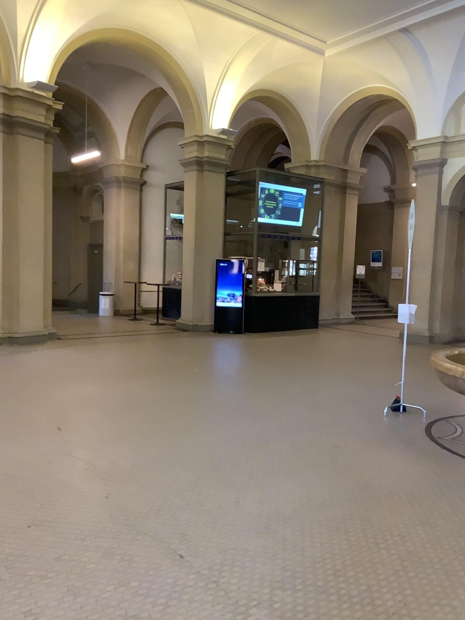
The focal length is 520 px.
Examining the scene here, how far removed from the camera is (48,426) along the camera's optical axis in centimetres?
492

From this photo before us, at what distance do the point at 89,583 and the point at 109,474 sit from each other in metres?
1.33

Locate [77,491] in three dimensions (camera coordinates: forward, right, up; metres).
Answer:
(3.61, -1.08, -1.32)

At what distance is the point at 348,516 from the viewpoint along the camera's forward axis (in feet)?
11.2

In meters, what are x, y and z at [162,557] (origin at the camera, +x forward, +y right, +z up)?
(2.85, -0.38, -1.40)

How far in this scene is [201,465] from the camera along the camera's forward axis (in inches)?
165

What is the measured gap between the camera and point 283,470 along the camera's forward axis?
4.16 m

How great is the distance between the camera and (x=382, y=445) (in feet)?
15.7

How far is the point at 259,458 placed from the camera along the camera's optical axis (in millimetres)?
4398

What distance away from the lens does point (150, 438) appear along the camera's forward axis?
15.5 ft

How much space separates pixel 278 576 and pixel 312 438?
227 cm

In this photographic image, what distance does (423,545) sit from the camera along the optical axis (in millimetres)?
3096

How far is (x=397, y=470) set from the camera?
423 centimetres

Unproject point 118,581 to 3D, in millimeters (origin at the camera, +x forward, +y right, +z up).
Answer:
(2625, -574, -1414)
